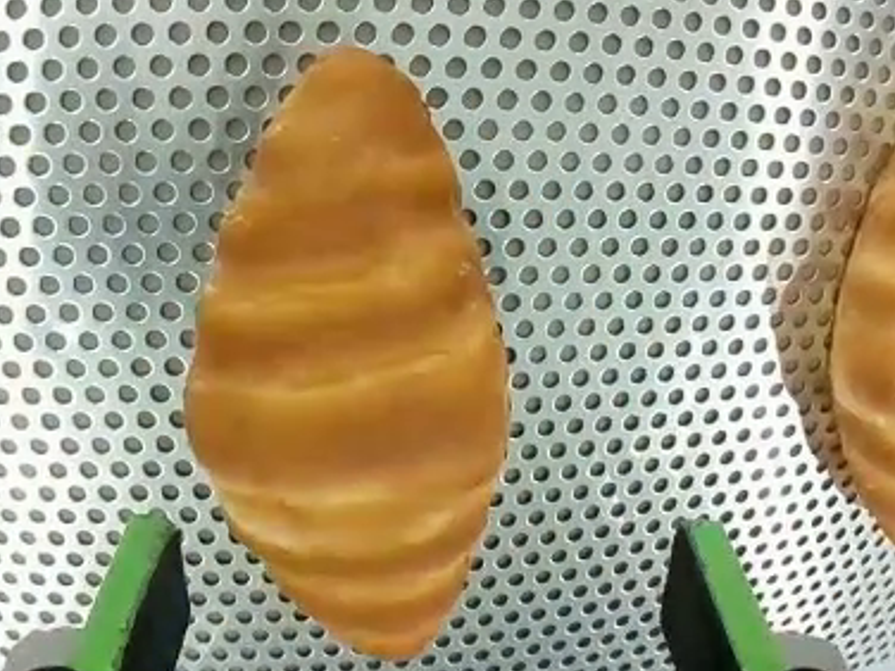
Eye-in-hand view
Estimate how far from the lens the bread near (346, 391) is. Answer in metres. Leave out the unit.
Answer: 0.160
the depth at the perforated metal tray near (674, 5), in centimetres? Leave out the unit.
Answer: 18.9
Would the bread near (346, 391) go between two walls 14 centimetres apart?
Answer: Yep.
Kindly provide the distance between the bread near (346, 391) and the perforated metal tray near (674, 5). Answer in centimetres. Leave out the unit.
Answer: 11.6
